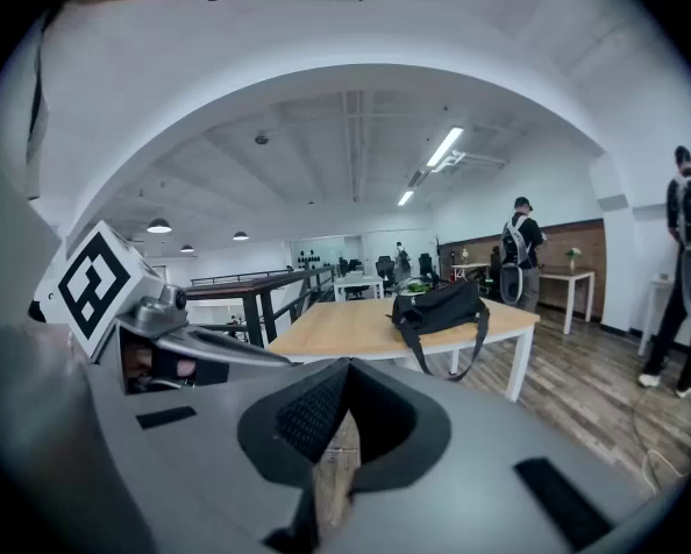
distance camera the spot at <201, 161>
In centimetres, please. Just the number.
271
Roughly how far is the spot at <415, 238> from the spot at <201, 161> in the actual scene (centimetres)? Just the number.
617
In this image, is the spot at <447, 364> over 330 cm away from the camera? Write 1 for yes and 0 for no.
0
Looking at this photo, what's the depth of the spot at <470, 262> (centimetres)? Just the number.
394
Determine whether the spot at <283, 220> is located at a distance greater than 340 cm from the camera. Write 1 for yes and 0 for no.
1
depth of the spot at <472, 225>
In centimetres, please. Just the number.
365
The spot at <348, 200> is how far from the camera (centimetres)? Just the number.
551
What's the camera depth reading for the spot at <415, 238> (centimetres)? Just the number.
547
